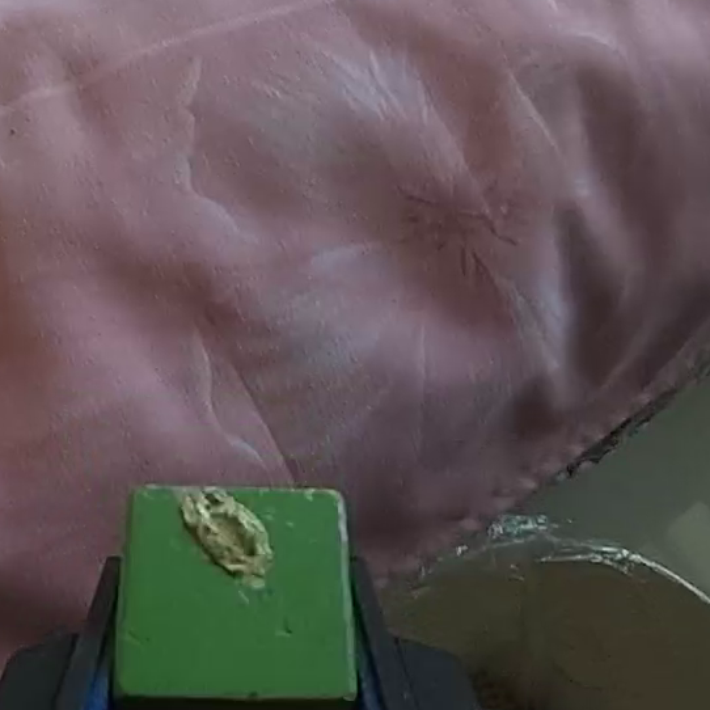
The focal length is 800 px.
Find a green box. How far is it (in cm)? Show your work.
Pixel: (229, 660)
Edge pixels: (117, 618), (353, 618)
Span in the image = 353 - 117 = 236 px
Real span ≈ 2.9 cm
Depth = focal length · real span / span in the image = 800 · 2.9 / 236 = 9.8 cm
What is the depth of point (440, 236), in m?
0.192
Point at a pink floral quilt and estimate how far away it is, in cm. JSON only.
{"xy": [113, 63], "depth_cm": 18.2}
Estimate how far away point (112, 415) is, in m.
0.169
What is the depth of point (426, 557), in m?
0.262
